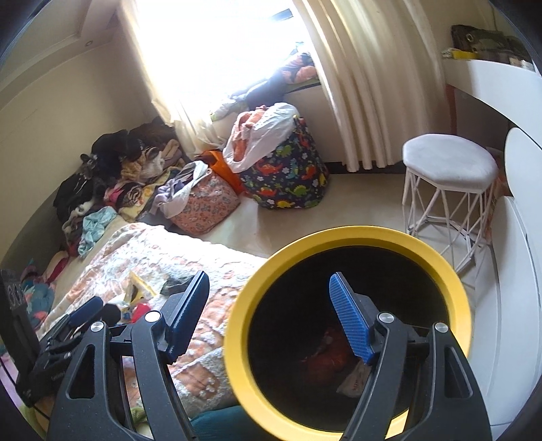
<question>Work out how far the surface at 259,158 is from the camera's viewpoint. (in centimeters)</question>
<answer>103.8 cm</answer>
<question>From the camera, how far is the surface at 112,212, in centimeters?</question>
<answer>126.6 cm</answer>
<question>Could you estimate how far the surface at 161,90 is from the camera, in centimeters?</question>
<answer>141.9 cm</answer>
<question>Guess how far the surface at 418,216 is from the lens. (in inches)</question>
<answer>31.0 in</answer>
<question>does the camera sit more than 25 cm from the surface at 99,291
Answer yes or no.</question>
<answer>yes</answer>
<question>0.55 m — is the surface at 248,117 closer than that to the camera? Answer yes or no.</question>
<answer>no</answer>
